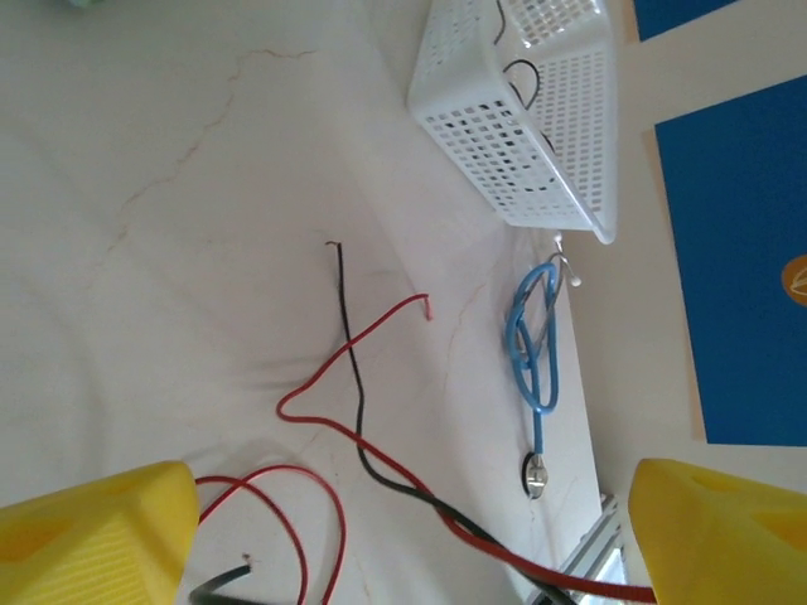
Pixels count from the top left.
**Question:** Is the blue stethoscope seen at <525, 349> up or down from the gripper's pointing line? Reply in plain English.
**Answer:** To aim directly at the blue stethoscope seen at <525, 349>, the end effector must shift, in its own frame, down.

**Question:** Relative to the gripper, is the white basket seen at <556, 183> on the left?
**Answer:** nope

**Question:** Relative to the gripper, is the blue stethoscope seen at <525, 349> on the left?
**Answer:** nope

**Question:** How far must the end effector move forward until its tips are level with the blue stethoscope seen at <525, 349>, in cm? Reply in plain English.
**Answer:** For the fingertips to be even with the blue stethoscope seen at <525, 349>, the arm must advance 38.0 centimeters.

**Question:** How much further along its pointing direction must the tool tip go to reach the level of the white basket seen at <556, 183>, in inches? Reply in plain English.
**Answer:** Ignoring sideways offset, the white basket seen at <556, 183> is ahead of the fingertips along the gripper's axis by 13.5 inches.

